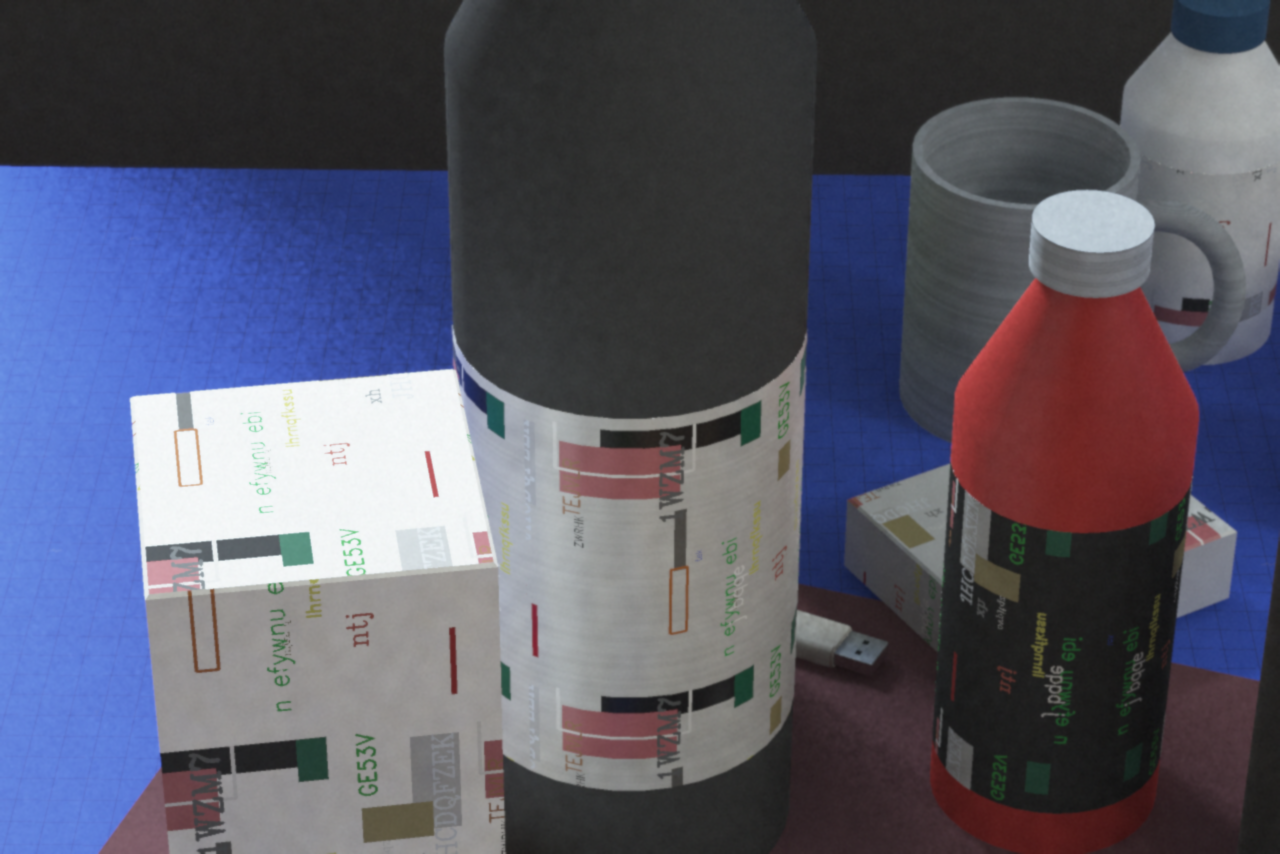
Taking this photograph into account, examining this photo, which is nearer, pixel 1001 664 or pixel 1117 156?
pixel 1001 664

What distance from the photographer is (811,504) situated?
41.62 inches

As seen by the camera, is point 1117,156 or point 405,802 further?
point 1117,156

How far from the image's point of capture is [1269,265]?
3.653 ft

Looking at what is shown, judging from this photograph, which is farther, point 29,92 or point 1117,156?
point 29,92

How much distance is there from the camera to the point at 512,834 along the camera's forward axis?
2.966 feet

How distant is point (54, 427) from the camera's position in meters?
1.091

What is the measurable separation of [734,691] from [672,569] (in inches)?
1.89

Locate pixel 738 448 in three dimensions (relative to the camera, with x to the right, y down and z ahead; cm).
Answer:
(2.4, 0.5, 83.0)

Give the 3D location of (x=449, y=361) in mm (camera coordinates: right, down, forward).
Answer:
(-62, -21, 1123)

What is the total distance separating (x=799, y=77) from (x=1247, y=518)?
31.9cm

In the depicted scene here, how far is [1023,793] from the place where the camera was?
2.980 feet

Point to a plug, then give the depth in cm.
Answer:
(837, 645), 98.3 cm

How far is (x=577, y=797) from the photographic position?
883 mm

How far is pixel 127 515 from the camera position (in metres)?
1.051

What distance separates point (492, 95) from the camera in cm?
78.2

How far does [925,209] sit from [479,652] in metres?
0.377

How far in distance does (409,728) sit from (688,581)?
13.9 cm
